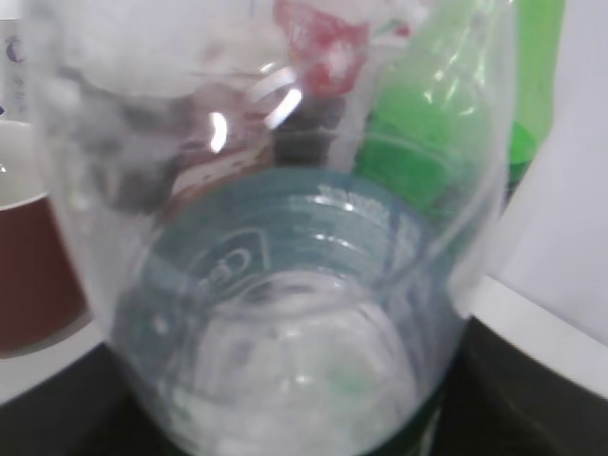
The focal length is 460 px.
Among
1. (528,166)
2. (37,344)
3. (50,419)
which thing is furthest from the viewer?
(528,166)

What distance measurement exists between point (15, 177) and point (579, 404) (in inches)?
10.50

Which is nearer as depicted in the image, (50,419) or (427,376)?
(50,419)

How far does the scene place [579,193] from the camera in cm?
29.8

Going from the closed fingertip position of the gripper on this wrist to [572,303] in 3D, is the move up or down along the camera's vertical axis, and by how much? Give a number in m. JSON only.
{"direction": "down", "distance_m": 0.038}

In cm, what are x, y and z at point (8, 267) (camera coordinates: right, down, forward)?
(-11.8, 2.3, 18.7)

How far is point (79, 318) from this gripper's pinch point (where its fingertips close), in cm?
16.7

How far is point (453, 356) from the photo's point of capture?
80 mm

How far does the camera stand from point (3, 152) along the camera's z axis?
0.238m

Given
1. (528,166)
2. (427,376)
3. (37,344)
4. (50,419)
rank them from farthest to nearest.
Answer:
(528,166) > (37,344) > (427,376) > (50,419)

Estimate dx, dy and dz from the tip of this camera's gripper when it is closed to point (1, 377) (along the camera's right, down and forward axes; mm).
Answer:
(-133, 48, 86)

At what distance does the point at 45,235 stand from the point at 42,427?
0.153 metres

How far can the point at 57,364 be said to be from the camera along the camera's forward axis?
217 mm

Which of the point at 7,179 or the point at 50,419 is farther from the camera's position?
the point at 7,179

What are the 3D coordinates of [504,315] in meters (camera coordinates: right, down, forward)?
(0.133, 0.071, 0.315)

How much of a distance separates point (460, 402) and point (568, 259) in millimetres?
287

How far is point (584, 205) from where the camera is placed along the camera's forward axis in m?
0.298

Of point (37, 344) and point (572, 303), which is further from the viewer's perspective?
point (572, 303)

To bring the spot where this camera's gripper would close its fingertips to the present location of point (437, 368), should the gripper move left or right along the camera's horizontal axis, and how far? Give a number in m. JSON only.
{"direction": "right", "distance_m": 0.025}

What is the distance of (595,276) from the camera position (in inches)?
12.14

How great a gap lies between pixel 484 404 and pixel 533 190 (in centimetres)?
28.3

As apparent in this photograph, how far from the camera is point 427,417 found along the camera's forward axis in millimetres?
91

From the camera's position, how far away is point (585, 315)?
1.046ft

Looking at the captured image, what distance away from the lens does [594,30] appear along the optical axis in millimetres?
264

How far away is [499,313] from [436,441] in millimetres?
255

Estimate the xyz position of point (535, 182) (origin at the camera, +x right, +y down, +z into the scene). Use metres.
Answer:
(0.153, -0.018, 0.313)
